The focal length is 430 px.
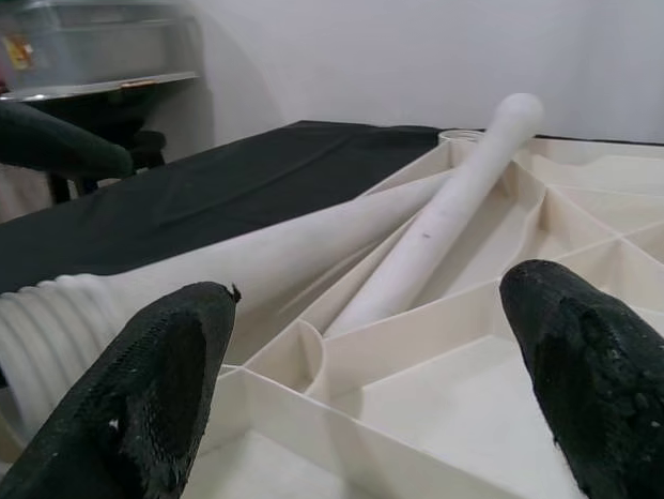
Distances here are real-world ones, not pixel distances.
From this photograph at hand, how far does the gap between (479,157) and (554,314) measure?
28.2cm

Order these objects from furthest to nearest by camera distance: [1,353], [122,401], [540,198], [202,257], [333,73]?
[333,73] → [540,198] → [202,257] → [1,353] → [122,401]

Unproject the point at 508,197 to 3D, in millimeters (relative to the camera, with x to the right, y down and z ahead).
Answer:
(138, -41, 338)

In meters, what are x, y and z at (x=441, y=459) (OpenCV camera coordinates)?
(0.031, 0.060, 0.123)

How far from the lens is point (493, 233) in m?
0.282

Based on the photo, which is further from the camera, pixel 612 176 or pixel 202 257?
pixel 612 176

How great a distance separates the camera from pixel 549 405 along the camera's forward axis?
80mm

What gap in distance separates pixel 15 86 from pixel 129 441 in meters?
0.988

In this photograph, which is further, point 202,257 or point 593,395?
point 202,257

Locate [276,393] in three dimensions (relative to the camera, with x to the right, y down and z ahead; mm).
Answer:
(-20, 52, 155)

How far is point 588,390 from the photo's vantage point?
2.71 inches

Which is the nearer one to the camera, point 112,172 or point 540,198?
point 112,172

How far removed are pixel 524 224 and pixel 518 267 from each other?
0.666 feet

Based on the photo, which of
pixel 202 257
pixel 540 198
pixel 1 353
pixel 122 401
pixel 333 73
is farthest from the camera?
pixel 333 73

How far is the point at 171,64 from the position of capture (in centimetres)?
84.8

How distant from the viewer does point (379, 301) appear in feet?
0.658

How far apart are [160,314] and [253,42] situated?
2.800 feet

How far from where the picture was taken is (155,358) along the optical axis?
67 mm

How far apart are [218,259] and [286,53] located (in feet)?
2.352

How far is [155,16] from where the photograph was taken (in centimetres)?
80.5

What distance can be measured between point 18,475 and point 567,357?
8.3 centimetres

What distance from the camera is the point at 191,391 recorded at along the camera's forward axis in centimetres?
7.8

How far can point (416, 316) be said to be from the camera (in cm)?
19.0
